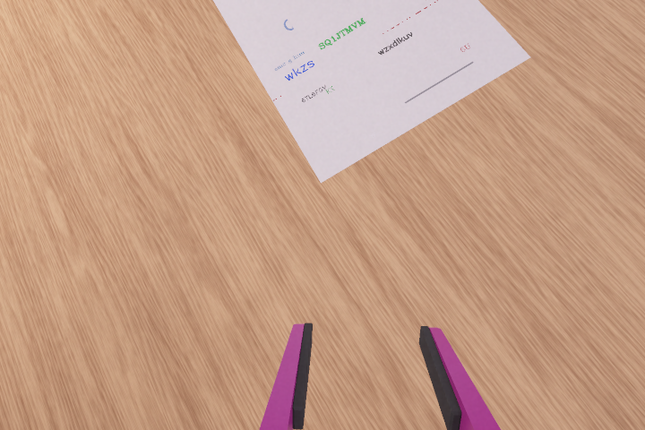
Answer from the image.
Is the sheet of paper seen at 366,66 sitting left or right of the fingertips?
a. right b. left
=> a
Pixel 391,348: lateral and vertical shift needed to align the TCP?
a. 33 mm right / 117 mm down b. 33 mm left / 117 mm down c. 33 mm left / 117 mm up d. 33 mm right / 117 mm up
=> a
How far to the left or right of where the gripper is pointing is pixel 436,414?
a. 63 mm right b. 63 mm left
=> a
How far must I translate sideways so my jaws align with pixel 92,312?
a. 228 mm right b. 228 mm left
=> b
From what the wrist cam shows, up or down to be dead-on the sheet of paper?
a. up b. down
=> a
